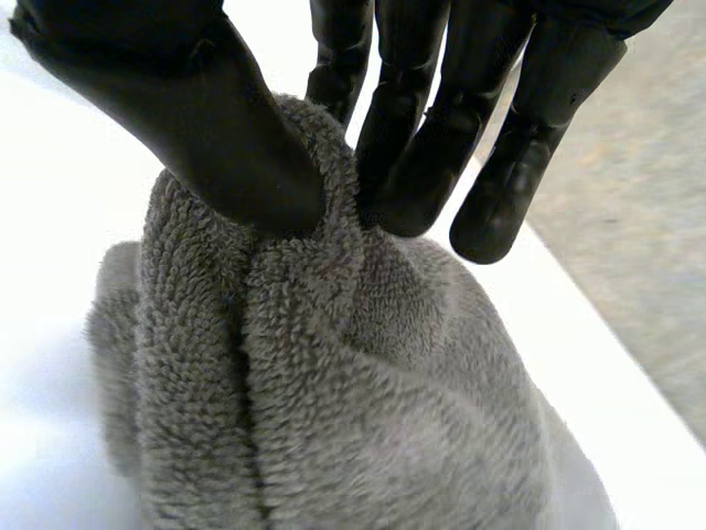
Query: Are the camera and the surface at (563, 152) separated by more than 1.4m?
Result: no
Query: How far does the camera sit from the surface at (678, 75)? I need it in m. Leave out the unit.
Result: 0.616
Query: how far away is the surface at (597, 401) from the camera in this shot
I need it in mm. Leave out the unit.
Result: 479
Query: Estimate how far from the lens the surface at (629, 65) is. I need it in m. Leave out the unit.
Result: 0.669
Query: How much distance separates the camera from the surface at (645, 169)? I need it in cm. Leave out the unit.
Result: 62.6
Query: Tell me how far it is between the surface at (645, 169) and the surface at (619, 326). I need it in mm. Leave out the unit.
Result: 231
